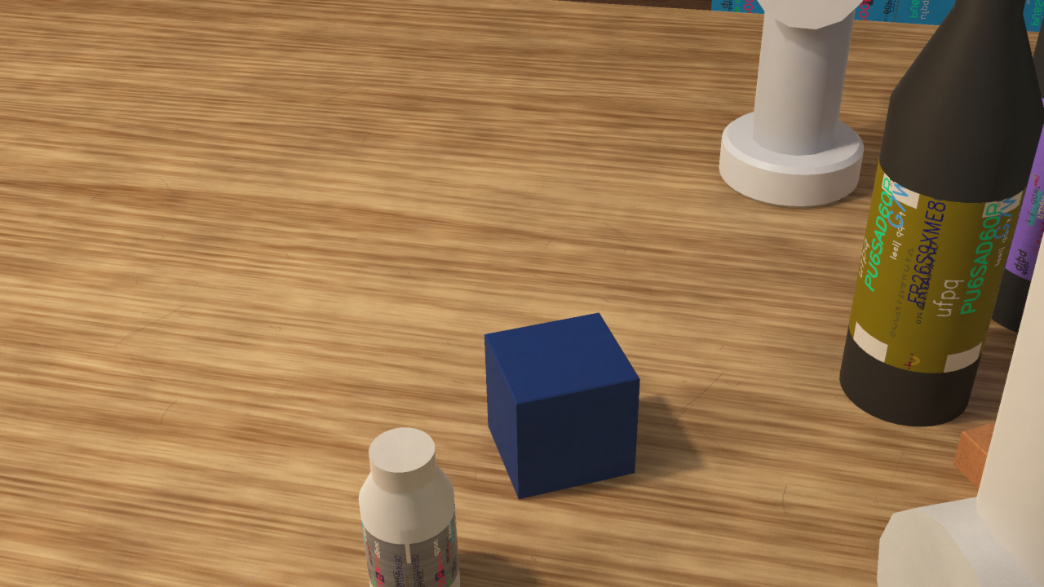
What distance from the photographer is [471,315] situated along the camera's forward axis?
30.02 inches

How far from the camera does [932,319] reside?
621mm

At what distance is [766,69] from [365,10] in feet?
1.743

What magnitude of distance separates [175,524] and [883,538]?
37.3 centimetres

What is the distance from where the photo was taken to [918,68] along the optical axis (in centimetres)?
57.7

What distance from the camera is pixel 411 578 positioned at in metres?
0.535

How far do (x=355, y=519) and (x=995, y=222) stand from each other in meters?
0.368

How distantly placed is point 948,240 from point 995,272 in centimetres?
4.1

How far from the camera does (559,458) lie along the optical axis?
0.612 m

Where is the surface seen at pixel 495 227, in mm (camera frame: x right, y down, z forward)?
(-20, -49, 854)

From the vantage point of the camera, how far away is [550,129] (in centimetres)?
98.6

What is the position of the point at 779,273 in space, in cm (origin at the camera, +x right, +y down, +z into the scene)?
(17.9, -1.4, 79.8)

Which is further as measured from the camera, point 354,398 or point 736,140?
point 736,140

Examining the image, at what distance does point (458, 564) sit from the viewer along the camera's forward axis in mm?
562

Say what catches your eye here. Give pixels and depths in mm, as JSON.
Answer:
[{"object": "box", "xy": [561, 404], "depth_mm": 591}]

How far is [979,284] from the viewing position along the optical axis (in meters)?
0.610

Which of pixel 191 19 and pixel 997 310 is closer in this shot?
pixel 997 310

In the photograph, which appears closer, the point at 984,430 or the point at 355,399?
the point at 984,430
